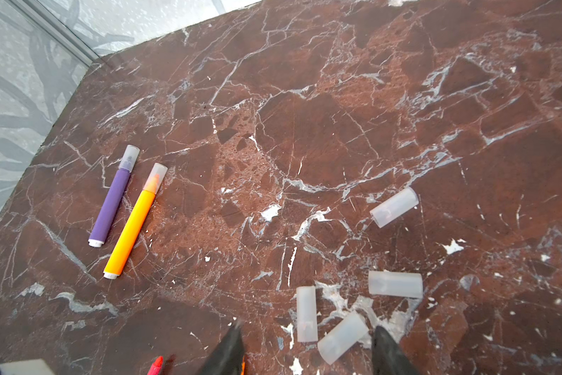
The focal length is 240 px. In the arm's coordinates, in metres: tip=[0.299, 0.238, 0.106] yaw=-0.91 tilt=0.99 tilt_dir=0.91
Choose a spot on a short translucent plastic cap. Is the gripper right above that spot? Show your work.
Short translucent plastic cap: at (391, 209)
Going straight down, the gripper lands at: (348, 335)
Offset right in the picture ≈ 0.042 m
Offset up in the picture ≈ 0.083 m
Picture right, in the arm's axes = (cos(yaw), sin(yaw)) = (cos(-0.91), sin(-0.91)) = (0.614, -0.790)
Picture up, in the arm's axes = (-sin(yaw), cos(yaw)) = (0.790, 0.614)
Move = offset right · picture right + offset up · picture up = 0.042 · (0.614, -0.790) + 0.083 · (0.790, 0.614) = (0.091, 0.018) m
Goal = tip + move = (0.299, 0.238) + (0.091, 0.018) = (0.390, 0.256) m
Length of the move = √(0.091² + 0.018²) = 0.093 m
Lined up (within 0.02 m)? 0.093 ≥ 0.02, so no
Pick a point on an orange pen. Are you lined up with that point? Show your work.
Orange pen: at (133, 225)
Going straight down, the gripper lands at: (348, 335)
Offset right in the picture ≈ -0.242 m
Offset up in the picture ≈ 0.104 m
Picture right, in the arm's axes = (cos(yaw), sin(yaw)) = (cos(-0.91), sin(-0.91)) = (0.614, -0.790)
Picture up, in the arm's axes = (-sin(yaw), cos(yaw)) = (0.790, 0.614)
Move = offset right · picture right + offset up · picture up = -0.242 · (0.614, -0.790) + 0.104 · (0.790, 0.614) = (-0.066, 0.255) m
Goal = tip + move = (0.299, 0.238) + (-0.066, 0.255) = (0.233, 0.493) m
Length of the move = √((-0.066)² + 0.255²) = 0.263 m
Lined up (within 0.02 m)? 0.263 ≥ 0.02, so no
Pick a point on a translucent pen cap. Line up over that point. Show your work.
Translucent pen cap: at (154, 179)
Going straight down, the gripper lands at: (348, 335)
Offset right in the picture ≈ -0.230 m
Offset up in the picture ≈ 0.160 m
Picture right, in the arm's axes = (cos(yaw), sin(yaw)) = (cos(-0.91), sin(-0.91)) = (0.614, -0.790)
Picture up, in the arm's axes = (-sin(yaw), cos(yaw)) = (0.790, 0.614)
Move = offset right · picture right + offset up · picture up = -0.230 · (0.614, -0.790) + 0.160 · (0.790, 0.614) = (-0.015, 0.280) m
Goal = tip + move = (0.299, 0.238) + (-0.015, 0.280) = (0.284, 0.518) m
Length of the move = √((-0.015)² + 0.280²) = 0.280 m
Lined up to begin with (within 0.02 m)? 0.280 ≥ 0.02, so no
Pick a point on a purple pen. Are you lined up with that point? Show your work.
Purple pen: at (105, 219)
Going straight down, the gripper lands at: (348, 335)
Offset right in the picture ≈ -0.298 m
Offset up in the picture ≈ 0.117 m
Picture right, in the arm's axes = (cos(yaw), sin(yaw)) = (cos(-0.91), sin(-0.91)) = (0.614, -0.790)
Picture up, in the arm's axes = (-sin(yaw), cos(yaw)) = (0.790, 0.614)
Move = offset right · picture right + offset up · picture up = -0.298 · (0.614, -0.790) + 0.117 · (0.790, 0.614) = (-0.091, 0.307) m
Goal = tip + move = (0.299, 0.238) + (-0.091, 0.307) = (0.208, 0.545) m
Length of the move = √((-0.091)² + 0.307²) = 0.320 m
Lined up (within 0.02 m)? 0.320 ≥ 0.02, so no
